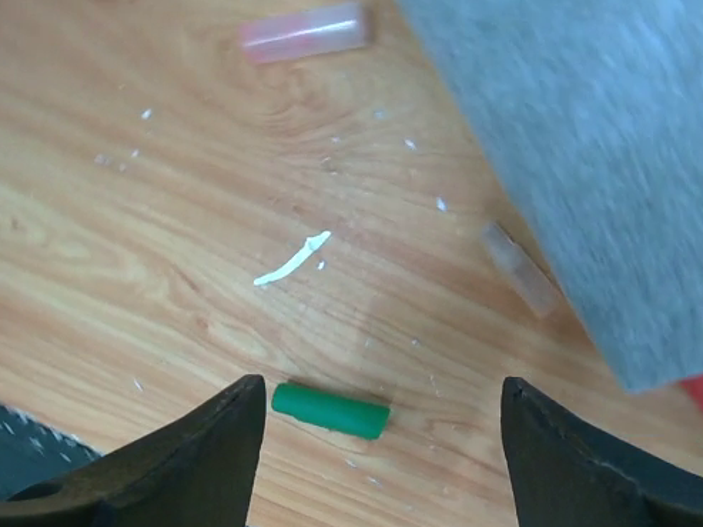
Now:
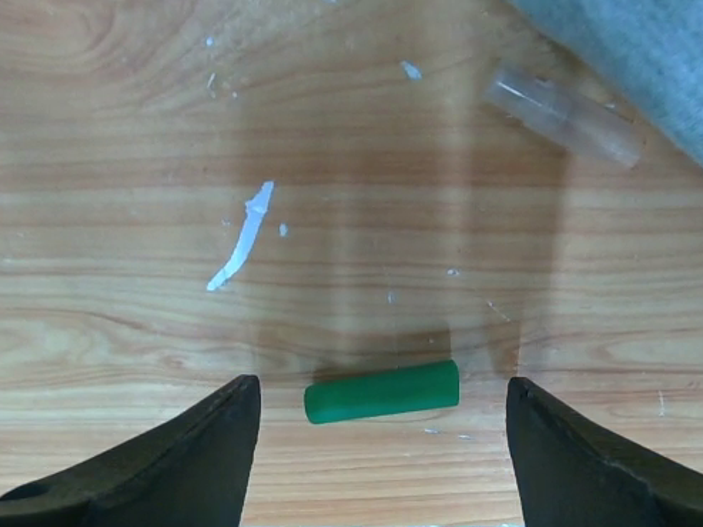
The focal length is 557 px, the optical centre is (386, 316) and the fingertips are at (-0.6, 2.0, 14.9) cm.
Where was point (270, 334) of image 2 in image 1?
[276, 333]
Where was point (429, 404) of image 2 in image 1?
[358, 434]
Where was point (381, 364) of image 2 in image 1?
[340, 391]
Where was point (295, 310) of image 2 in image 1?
[301, 323]
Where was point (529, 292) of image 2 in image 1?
[457, 380]
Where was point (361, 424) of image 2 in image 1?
[303, 434]
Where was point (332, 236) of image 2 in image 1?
[350, 283]
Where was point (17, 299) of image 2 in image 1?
[132, 234]
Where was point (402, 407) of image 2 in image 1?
[338, 427]
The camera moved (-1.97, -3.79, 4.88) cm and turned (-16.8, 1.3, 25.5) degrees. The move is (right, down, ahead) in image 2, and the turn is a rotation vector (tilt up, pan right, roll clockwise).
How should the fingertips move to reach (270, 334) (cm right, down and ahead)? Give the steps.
In image 1: (276, 333)
Lens distortion: small
Corrected for the turn = (276, 333) rotated by (16.8, -1.3, -25.5) degrees = (243, 222)
Disparity in y = 222 − 334 = -112 px
Pixels from centre = 222 − 316 = -94 px
Depth = (focal length × move down − pixels from centre × move ahead) ÷ disparity = (557 × (-3.79) − (-94) × 4.88) ÷ (-112) = (-2111.03 − (-458.72)) ÷ (-112) = -1652.31 ÷ (-112) = 14.8 cm
Right of the camera = (x − centre x) × depth ÷ focal length = (270 − 386) × 14.8 ÷ 557 = -3.1 cm
Down from the camera = (y − centre y) × depth ÷ focal length = (334 − 316) × 14.8 ÷ 557 = 0.5 cm
From the fingertips = (right, down, depth) − fingertips = (-3.1, 0.5, 14.8) − (-0.6, 2.0, 14.9) = (-2.5, -1.5, -0.1) cm
Is that point where the fingertips would close? maybe
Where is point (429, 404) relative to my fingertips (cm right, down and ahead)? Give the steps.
In image 1: (358, 434)
Lens distortion: small
Corrected for the turn = (358, 434) rotated by (16.8, -1.3, -25.5) degrees = (363, 277)
Disparity in y = 277 − 404 = -127 px
Pixels from centre = 277 − 316 = -39 px
Depth = (focal length × move down − pixels from centre × move ahead) ÷ disparity = (557 × (-3.79) − (-39) × 4.88) ÷ (-127) = (-2111.03 − (-190.32)) ÷ (-127) = -1920.71 ÷ (-127) = 15.1 cm
Right of the camera = (x − centre x) × depth ÷ focal length = (429 − 386) × 15.1 ÷ 557 = 1.2 cm
Down from the camera = (y − centre y) × depth ÷ focal length = (404 − 316) × 15.1 ÷ 557 = 2.4 cm
From the fingertips = (right, down, depth) − fingertips = (1.2, 2.4, 15.1) − (-0.6, 2.0, 14.9) = (1.8, 0.4, 0.2) cm
Is that point where the fingertips would close? yes
